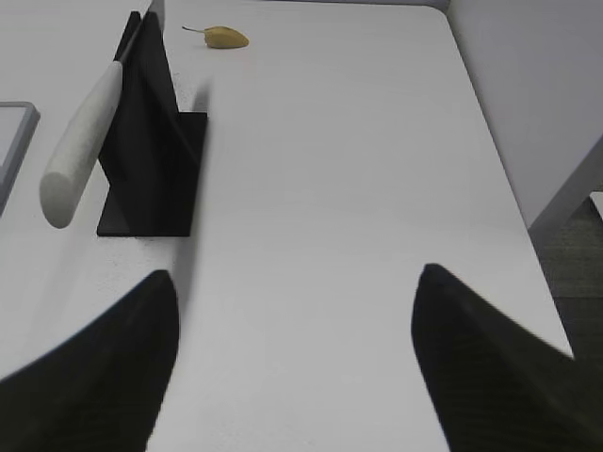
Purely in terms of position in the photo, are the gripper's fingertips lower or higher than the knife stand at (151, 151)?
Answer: lower
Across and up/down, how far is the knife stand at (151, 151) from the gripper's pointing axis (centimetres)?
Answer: 12 cm to the left, 4 cm down
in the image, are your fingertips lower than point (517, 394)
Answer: no
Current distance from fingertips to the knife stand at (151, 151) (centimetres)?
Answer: 31 cm
